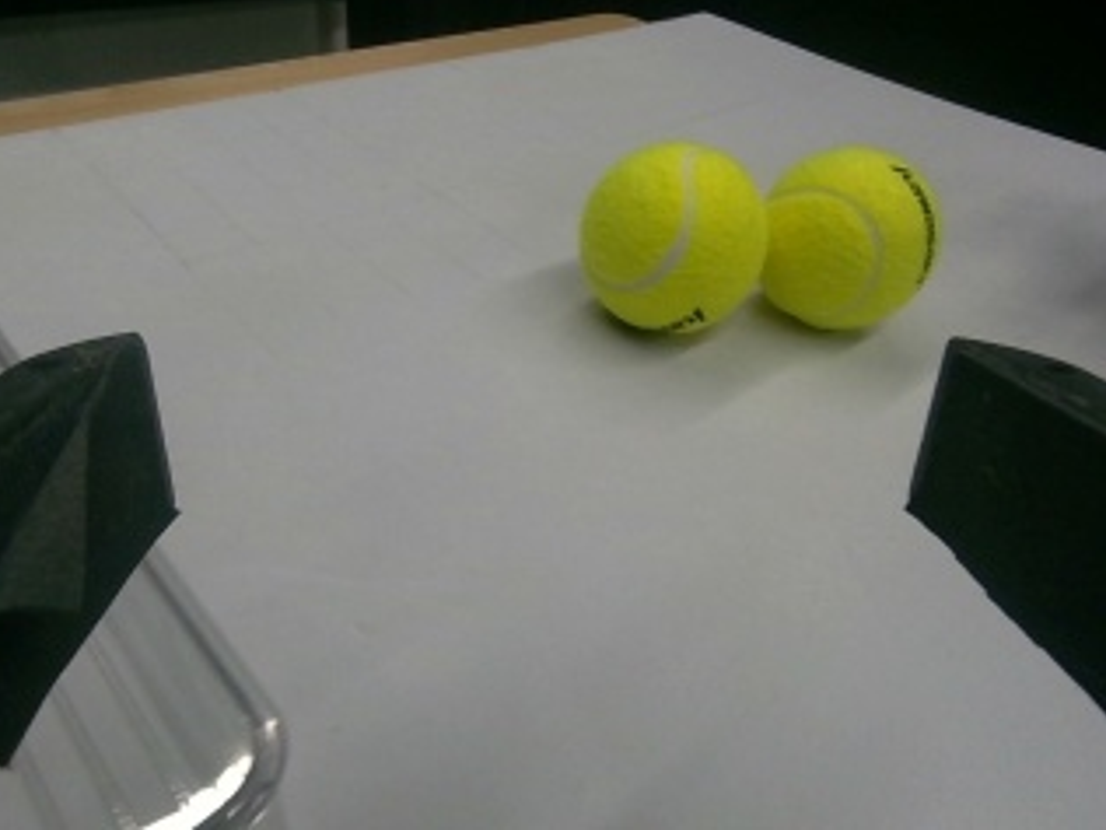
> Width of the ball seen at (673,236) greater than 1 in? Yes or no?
yes
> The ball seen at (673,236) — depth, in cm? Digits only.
24.5
